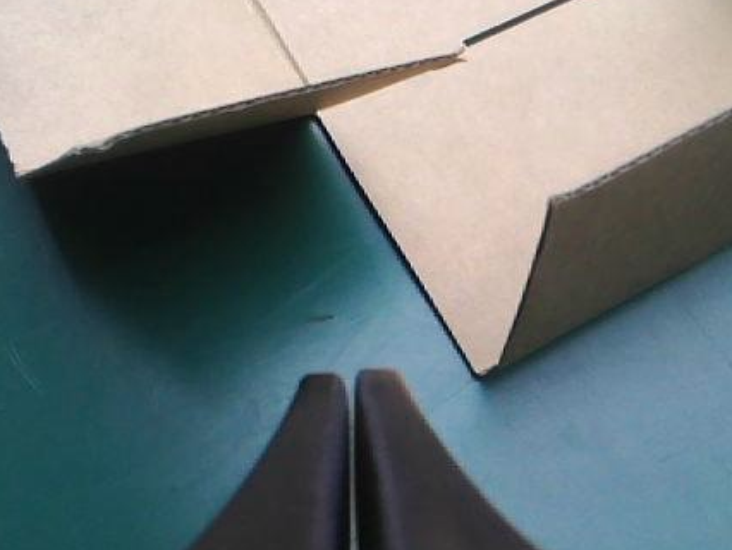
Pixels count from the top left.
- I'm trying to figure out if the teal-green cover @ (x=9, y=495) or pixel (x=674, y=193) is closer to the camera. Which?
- Pixel (x=674, y=193).
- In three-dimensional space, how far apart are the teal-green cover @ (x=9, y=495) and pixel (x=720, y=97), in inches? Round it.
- Approximately 10 inches.
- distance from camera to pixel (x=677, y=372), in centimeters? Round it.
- Approximately 25 centimeters.
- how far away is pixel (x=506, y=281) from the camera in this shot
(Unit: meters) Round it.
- Approximately 0.26 meters.
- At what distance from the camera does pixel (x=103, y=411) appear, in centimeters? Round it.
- Approximately 24 centimeters.
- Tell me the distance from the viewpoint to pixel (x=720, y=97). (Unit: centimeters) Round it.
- Approximately 29 centimeters.
